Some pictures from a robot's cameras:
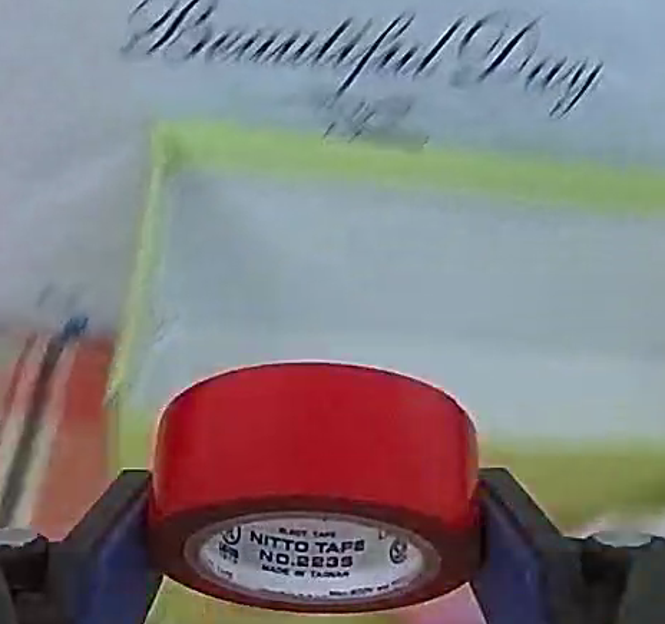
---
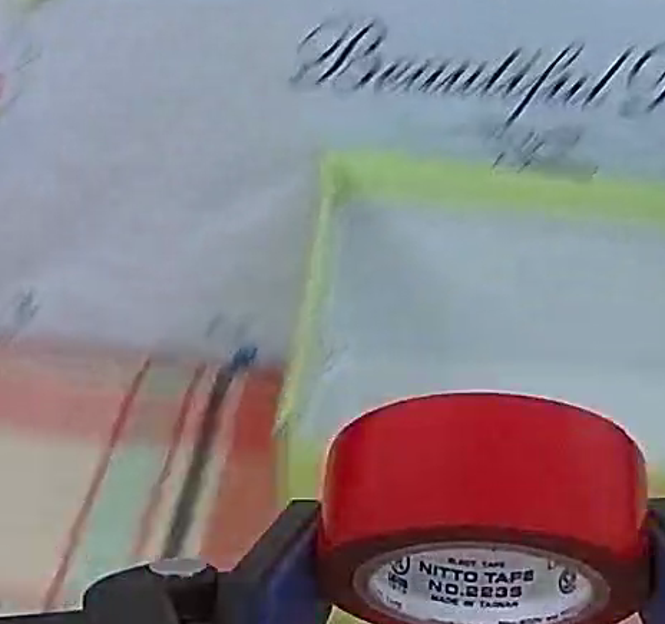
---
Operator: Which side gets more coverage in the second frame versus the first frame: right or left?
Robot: left
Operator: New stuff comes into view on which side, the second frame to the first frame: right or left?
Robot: right
